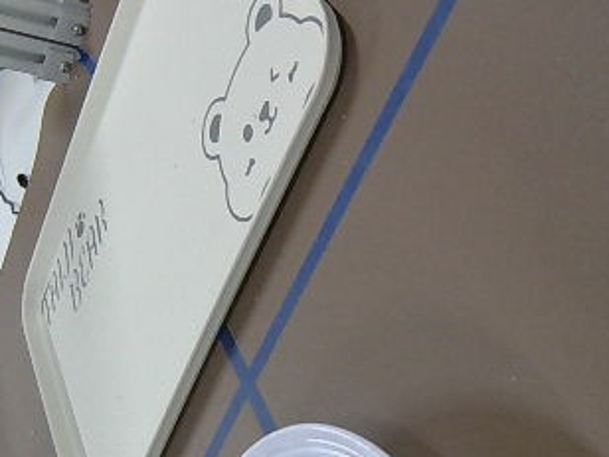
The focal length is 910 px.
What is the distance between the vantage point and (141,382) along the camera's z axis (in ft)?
1.871

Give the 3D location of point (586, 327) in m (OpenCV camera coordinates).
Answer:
(0.092, 0.032, 0.291)

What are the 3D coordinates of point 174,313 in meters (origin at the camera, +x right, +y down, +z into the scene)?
(-0.075, 0.050, 0.542)

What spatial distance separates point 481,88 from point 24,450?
541 millimetres

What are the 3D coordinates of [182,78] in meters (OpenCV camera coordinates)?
(-0.074, -0.092, 0.570)

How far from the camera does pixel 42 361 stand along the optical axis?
0.713m

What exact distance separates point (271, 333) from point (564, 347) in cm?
18.8

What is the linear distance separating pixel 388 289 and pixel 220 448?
0.158m

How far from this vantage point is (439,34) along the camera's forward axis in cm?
37.3

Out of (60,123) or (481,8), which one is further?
(60,123)

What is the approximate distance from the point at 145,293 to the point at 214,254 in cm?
9.0

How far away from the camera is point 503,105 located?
0.337 meters

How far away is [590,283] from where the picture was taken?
0.293 m

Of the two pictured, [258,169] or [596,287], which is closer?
[596,287]

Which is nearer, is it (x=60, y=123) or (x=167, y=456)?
(x=167, y=456)

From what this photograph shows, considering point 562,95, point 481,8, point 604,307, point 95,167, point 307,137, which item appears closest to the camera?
point 604,307

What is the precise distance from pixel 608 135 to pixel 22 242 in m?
0.621

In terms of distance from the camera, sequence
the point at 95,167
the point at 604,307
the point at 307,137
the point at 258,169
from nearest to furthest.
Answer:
the point at 604,307 → the point at 307,137 → the point at 258,169 → the point at 95,167

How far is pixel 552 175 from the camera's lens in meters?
0.312

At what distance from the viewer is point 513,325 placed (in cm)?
31.9

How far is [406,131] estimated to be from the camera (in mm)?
384

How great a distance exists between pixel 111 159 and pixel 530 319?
1.346 feet

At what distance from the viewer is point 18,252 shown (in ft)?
2.686
